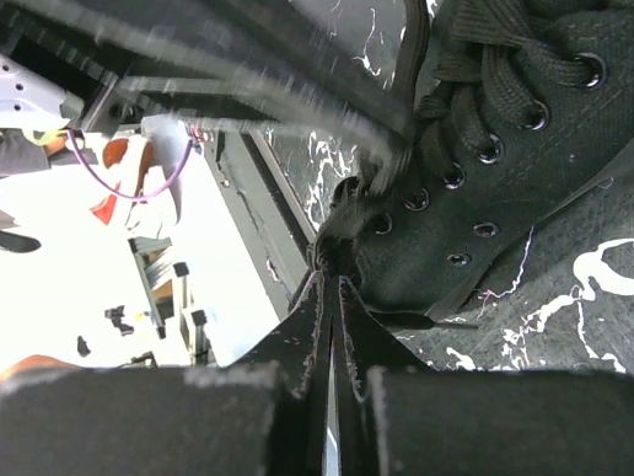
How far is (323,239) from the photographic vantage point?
14.8 cm

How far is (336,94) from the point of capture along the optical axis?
0.369 feet

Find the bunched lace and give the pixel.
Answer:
(352, 223)

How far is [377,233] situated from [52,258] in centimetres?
298.9

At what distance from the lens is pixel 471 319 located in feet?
0.78

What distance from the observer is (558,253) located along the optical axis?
0.18m

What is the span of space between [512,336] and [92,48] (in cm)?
19.7

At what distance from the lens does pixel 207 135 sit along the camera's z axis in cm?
54.7

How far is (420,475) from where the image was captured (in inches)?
1.18

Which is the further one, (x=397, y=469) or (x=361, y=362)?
(x=361, y=362)

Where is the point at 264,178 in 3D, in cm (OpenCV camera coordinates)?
(-4.7, -5.4, 44.0)

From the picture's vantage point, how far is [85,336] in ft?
9.42

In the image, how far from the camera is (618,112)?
11.1 cm

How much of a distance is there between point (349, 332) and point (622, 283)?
0.392 ft

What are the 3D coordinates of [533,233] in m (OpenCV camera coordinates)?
(0.087, -0.002, 0.190)

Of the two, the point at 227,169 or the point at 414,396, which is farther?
the point at 227,169

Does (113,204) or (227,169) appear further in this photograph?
(113,204)
